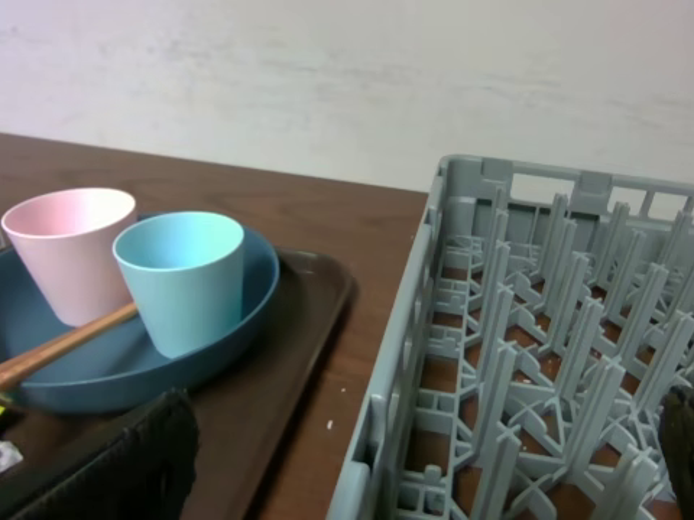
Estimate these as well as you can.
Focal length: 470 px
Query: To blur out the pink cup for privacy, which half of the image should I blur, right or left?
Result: left
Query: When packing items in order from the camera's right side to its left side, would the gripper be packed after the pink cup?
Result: no
